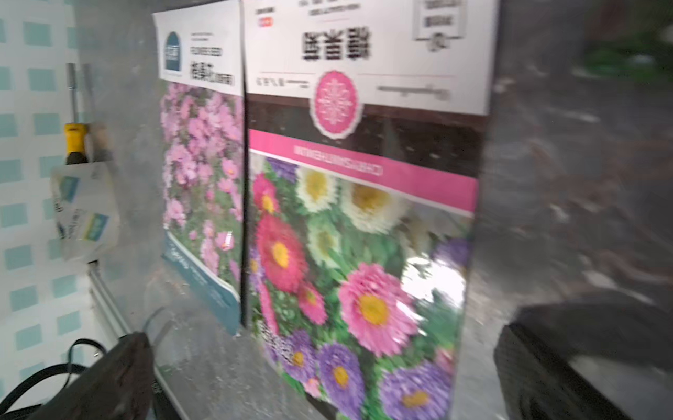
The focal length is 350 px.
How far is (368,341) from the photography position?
142 millimetres

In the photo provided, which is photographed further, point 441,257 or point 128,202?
point 128,202

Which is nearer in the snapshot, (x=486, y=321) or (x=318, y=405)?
(x=486, y=321)

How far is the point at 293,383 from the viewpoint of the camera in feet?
0.612

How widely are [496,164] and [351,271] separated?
68 millimetres

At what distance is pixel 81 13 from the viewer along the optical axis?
0.401 metres

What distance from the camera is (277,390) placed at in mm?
201

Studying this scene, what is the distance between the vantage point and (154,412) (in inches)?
14.09

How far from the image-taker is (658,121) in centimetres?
7.1

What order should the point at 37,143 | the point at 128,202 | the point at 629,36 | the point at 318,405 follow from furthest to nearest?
1. the point at 37,143
2. the point at 128,202
3. the point at 318,405
4. the point at 629,36

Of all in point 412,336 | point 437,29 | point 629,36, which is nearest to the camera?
point 629,36

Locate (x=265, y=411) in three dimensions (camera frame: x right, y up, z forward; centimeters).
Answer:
(-4.1, -10.5, 21.5)

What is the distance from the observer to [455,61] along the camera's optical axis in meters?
0.095

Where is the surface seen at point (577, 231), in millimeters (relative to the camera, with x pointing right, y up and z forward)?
(56, -4, 85)

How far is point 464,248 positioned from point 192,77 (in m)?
0.181

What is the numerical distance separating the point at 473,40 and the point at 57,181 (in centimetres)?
45.0

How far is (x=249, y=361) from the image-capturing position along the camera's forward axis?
0.719ft

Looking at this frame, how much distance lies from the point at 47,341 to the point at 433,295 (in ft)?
2.261

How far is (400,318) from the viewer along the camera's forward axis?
128mm

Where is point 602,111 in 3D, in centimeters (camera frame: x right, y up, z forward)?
(5.8, 2.0, 7.7)

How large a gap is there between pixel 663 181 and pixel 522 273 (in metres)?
0.036

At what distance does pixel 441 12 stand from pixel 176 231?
0.736ft

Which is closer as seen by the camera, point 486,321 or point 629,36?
point 629,36
